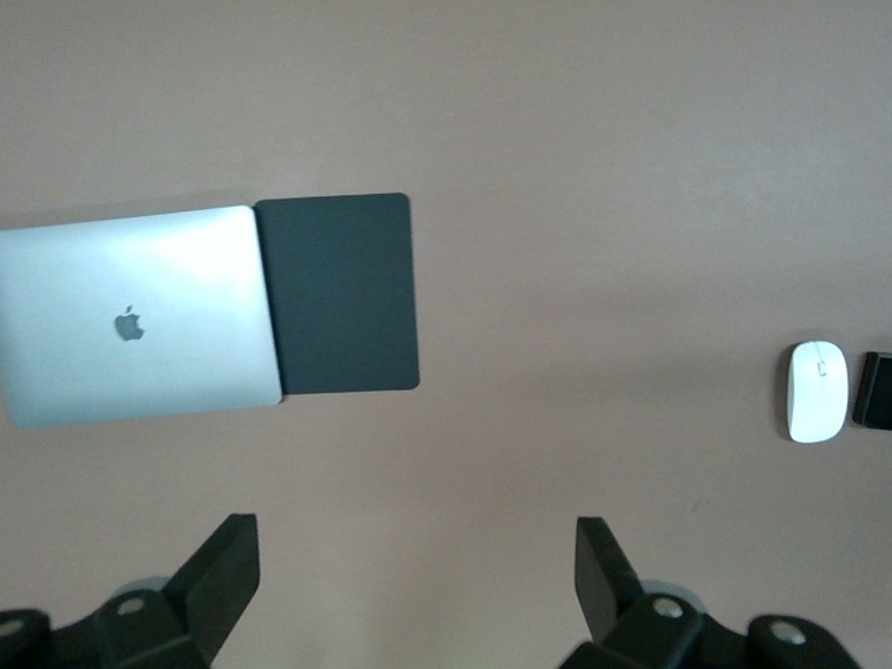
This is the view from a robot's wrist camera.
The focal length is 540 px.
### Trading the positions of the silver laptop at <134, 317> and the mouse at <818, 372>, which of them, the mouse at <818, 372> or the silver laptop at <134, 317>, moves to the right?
The silver laptop

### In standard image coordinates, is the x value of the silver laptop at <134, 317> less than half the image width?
Yes

